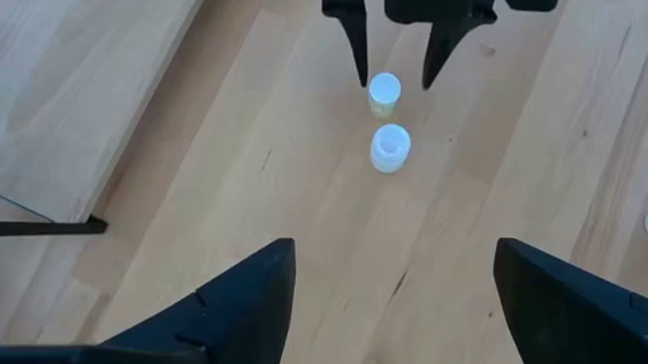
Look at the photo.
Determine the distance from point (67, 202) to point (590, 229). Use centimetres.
Roughly 47.7 centimetres.

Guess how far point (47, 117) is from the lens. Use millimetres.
Roughly 402 millimetres.

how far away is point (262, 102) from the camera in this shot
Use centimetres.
Roughly 43.7 centimetres.

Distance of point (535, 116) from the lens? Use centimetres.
Roughly 41.5 centimetres.

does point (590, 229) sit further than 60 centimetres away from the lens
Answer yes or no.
No.

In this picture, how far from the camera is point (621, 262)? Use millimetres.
Roughly 391 millimetres.

